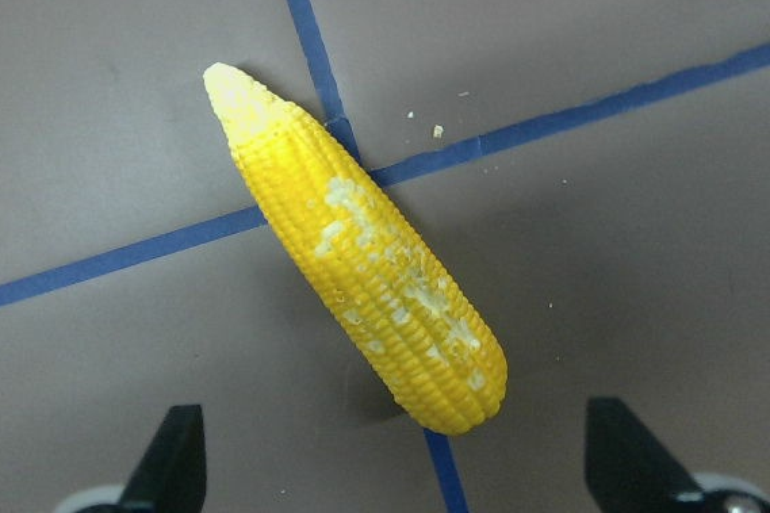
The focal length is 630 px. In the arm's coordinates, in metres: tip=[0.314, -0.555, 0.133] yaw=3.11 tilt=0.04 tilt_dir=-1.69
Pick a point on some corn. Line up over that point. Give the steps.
Corn: pixel (371, 268)
Going straight down, the gripper lands at: (372, 319)
Error right in the image ≈ 0.000 m
Error up in the image ≈ 0.020 m
Image right, in the arm's axes = (cos(yaw), sin(yaw)) = (cos(3.11), sin(3.11)) = (-1.000, 0.032)
Image up, in the arm's axes = (-sin(yaw), cos(yaw)) = (-0.032, -1.000)
Move = error right × image right + error up × image up = 0.000 × (-1.000, 0.032) + 0.020 × (-0.032, -1.000) = (-0.001, -0.020) m
New position = tip + move = (0.314, -0.555) + (-0.001, -0.020) = (0.313, -0.575) m
Distance to move = √((-0.001)² + (-0.020)²) = 0.02002 m
Lined up already (within 0.02 m)? 0.02002 ≥ 0.02, so no
